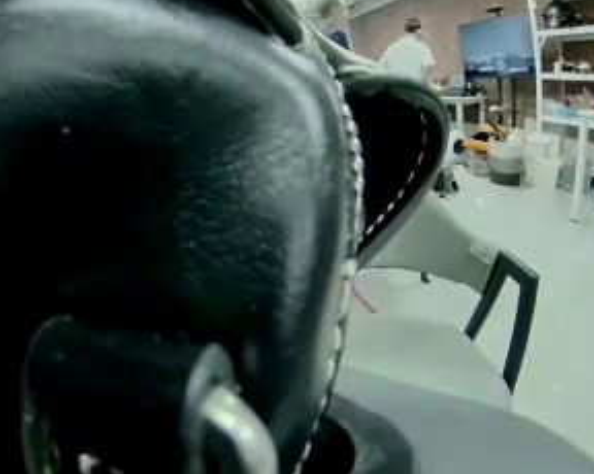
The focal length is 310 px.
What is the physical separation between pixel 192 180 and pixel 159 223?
13 mm

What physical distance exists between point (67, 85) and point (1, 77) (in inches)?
0.65

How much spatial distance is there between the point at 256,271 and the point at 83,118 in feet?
0.184

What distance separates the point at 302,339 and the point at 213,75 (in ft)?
0.241

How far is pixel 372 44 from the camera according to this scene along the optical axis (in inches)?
221.29

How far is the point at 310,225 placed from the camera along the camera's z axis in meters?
0.085

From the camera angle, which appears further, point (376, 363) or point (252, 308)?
point (376, 363)

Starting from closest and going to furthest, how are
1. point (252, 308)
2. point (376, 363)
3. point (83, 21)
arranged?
point (83, 21)
point (252, 308)
point (376, 363)

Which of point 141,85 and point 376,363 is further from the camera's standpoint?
point 376,363

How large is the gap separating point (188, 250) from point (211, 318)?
1.9cm

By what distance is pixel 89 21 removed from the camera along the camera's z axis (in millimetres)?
49

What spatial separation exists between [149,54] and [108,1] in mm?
17

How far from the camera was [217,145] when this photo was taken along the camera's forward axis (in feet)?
0.230

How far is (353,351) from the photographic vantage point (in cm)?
81.2

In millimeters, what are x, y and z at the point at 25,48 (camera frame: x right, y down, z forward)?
(-56, -42, 43)

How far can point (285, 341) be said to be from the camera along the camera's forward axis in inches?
3.42

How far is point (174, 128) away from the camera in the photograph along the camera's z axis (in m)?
0.065

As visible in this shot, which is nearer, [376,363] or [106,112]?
[106,112]

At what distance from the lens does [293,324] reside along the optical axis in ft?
0.287

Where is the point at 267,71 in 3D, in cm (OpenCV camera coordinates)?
(-0.5, -4.1, 7.4)

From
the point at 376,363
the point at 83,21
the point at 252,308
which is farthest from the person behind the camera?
the point at 376,363

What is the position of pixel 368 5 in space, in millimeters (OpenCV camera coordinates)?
(1722, -4300, 5458)

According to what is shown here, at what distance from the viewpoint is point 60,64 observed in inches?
1.89
